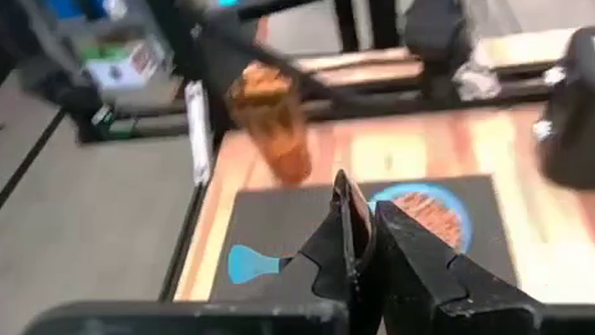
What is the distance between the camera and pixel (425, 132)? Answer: 64.2 centimetres.
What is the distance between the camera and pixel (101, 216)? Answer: 192.0 centimetres.
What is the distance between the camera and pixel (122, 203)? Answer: 194.7 centimetres.
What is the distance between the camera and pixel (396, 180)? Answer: 58.9 centimetres.
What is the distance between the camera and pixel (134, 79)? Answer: 278.0 centimetres.
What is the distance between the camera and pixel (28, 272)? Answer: 179.1 centimetres.
